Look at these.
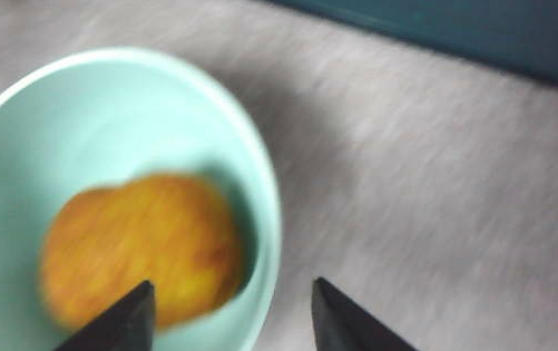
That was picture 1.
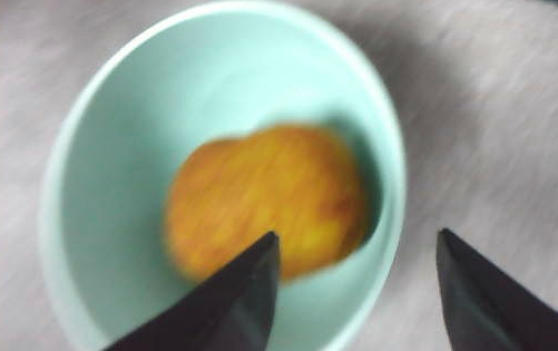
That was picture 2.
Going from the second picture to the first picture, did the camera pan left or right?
right
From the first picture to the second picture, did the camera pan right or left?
left
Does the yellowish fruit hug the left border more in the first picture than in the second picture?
yes
